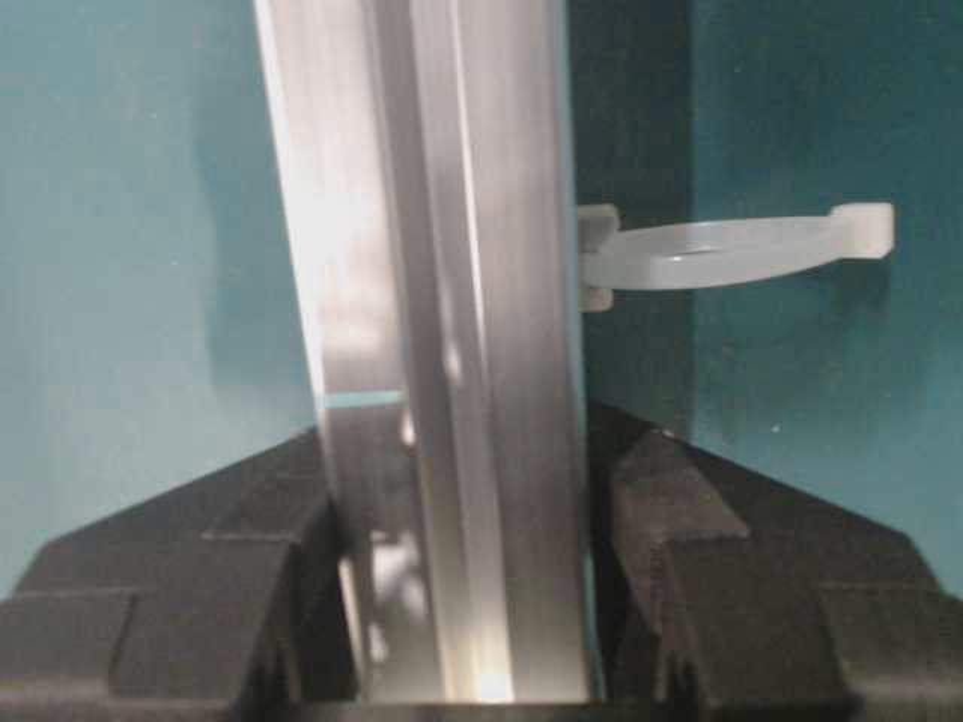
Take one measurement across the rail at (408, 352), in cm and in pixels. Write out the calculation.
Actual size ≈ 3.1 cm
Edges: (307, 358), (579, 342)
Apparent size = sqrt((579 - 307)^2 + (358 - 342)^2) = 272 px
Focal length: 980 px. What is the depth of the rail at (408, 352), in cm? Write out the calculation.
Distance = focal length * actual size / apparent size = 980 * 3.1 / 272 = 11.2 cm
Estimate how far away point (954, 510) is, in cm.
17.1
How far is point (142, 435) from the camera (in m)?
0.173
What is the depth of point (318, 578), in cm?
10.7
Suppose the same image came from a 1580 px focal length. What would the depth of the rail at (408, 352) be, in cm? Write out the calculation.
Distance = focal length * actual size / apparent size = 1580 * 3.1 / 272 = 18.0 cm
